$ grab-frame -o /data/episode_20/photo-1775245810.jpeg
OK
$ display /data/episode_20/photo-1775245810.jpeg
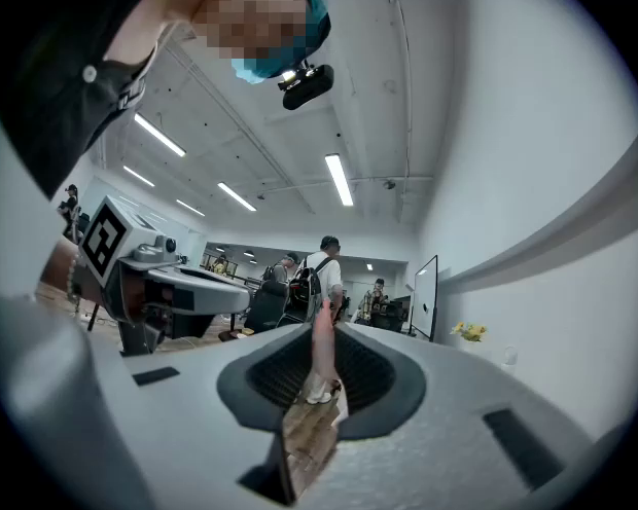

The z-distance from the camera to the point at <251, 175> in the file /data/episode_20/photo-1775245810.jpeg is 12.3ft.
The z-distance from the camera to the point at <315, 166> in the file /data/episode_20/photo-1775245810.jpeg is 9.4ft.
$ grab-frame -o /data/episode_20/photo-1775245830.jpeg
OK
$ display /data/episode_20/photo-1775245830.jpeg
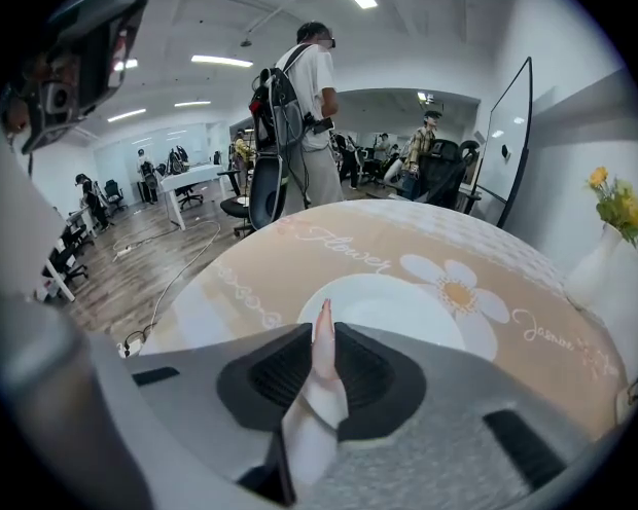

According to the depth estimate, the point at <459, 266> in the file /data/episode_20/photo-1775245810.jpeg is 3.9ft from the camera.
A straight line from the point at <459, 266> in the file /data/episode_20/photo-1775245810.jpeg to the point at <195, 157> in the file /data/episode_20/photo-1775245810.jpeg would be 19.4ft long.
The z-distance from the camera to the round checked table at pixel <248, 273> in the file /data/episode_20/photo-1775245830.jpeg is 0.7ft.
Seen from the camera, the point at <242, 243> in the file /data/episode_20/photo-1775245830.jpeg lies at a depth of 0.8ft.
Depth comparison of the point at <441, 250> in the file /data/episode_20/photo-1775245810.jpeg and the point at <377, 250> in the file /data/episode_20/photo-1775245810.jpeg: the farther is the point at <377, 250> in the file /data/episode_20/photo-1775245810.jpeg.
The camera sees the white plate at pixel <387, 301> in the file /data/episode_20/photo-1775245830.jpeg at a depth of 0.5ft.
